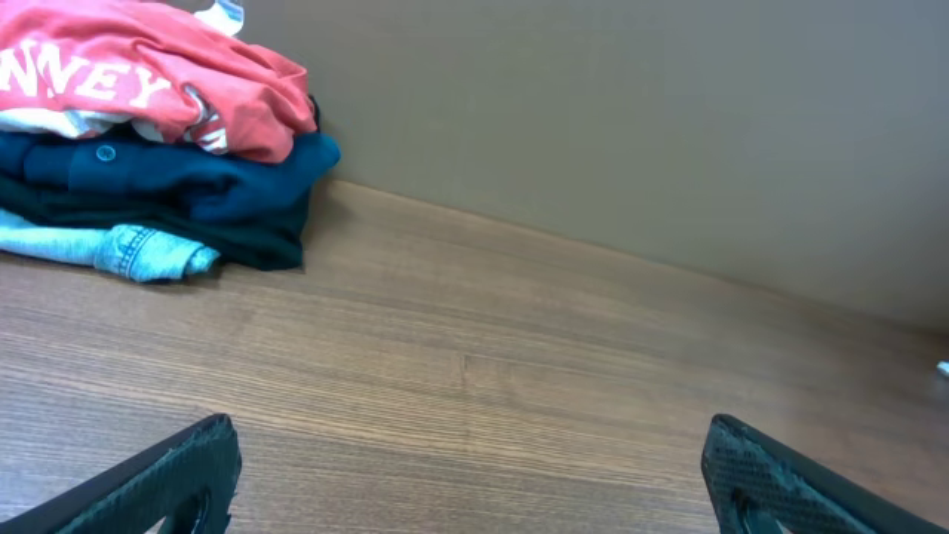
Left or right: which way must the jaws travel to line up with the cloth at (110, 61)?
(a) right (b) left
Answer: b
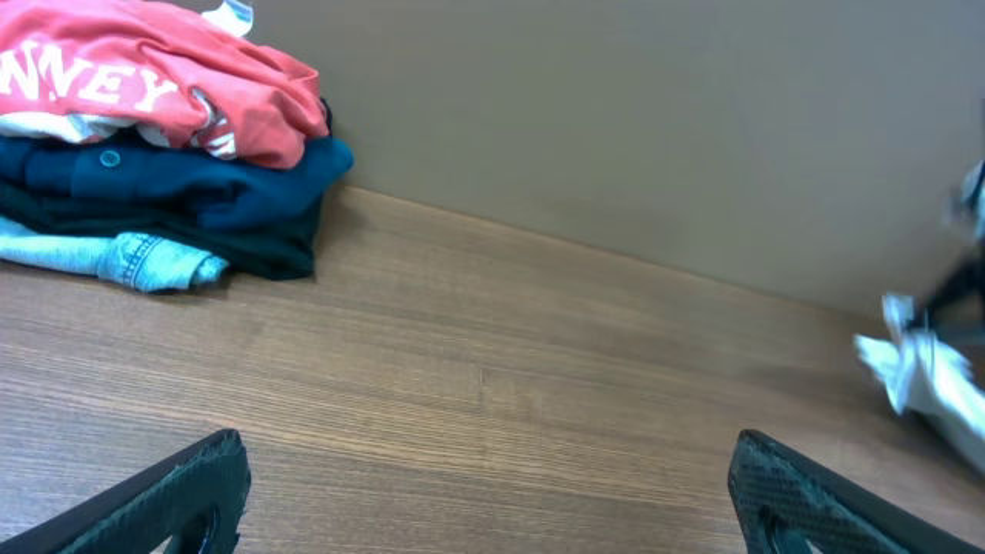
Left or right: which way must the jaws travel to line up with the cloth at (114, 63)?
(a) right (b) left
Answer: b
